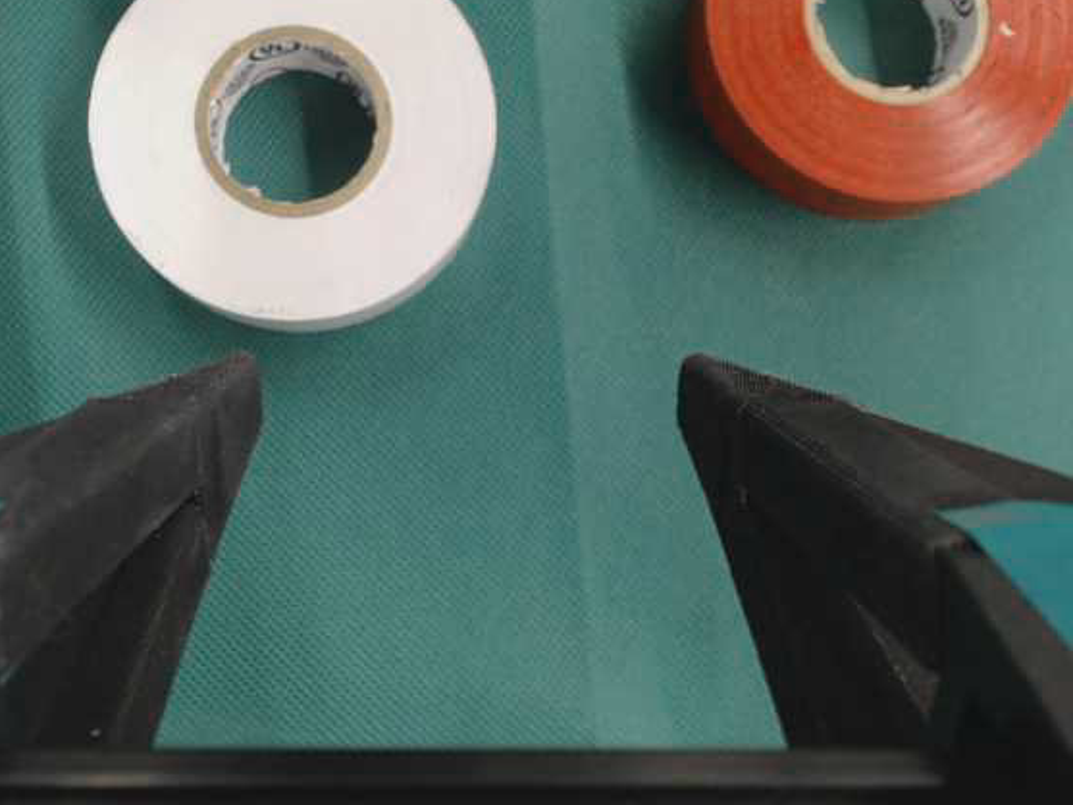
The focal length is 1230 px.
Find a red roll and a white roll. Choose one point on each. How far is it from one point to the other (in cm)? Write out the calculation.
Red roll: pixel (852, 149), depth: about 23.1 cm
White roll: pixel (266, 4), depth: about 23.0 cm
Gap in the image plane: about 11.4 cm
Depth gap = 23.1 - 23.0 = 0.1 cm
Total distance = sqrt(gap in the image plane^2 + depth gap^2) = sqrt(11.4^2 + 0.1^2) = 11.4 cm
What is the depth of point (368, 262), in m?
0.23
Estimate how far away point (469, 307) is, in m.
0.24
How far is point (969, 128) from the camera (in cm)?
23.2
